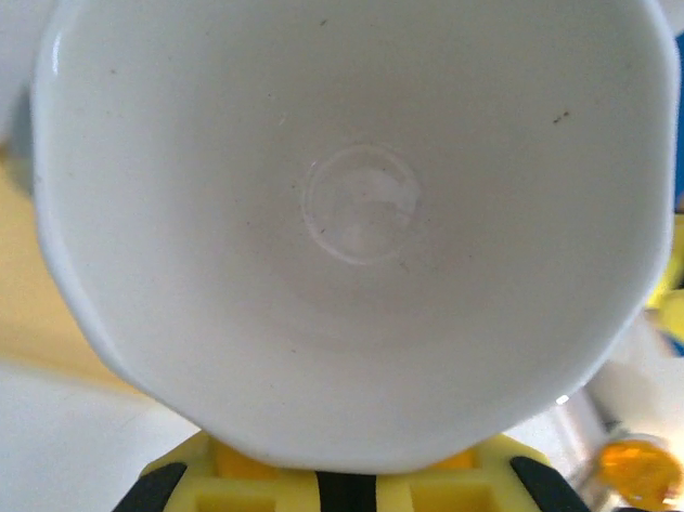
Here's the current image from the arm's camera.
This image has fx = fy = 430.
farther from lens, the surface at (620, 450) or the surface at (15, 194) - the surface at (620, 450)
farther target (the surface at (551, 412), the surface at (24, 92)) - the surface at (551, 412)
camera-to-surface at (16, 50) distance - 15.9 in
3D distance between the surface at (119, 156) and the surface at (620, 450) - 29.3 in
